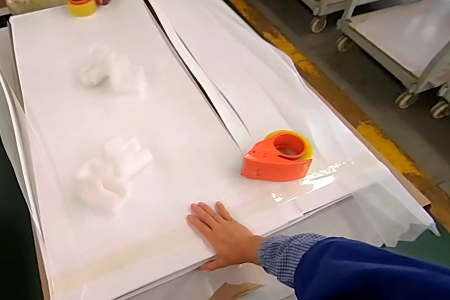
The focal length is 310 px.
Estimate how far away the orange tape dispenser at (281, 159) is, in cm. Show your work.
Endpoints: (243, 156), (312, 156)
True span ≈ 15.9 cm
Span in pixels = 312 − 243 = 69 px
Distance from the camera = focal length × true span / span in pixels = 310 × 15.9 / 69 = 71.4 cm
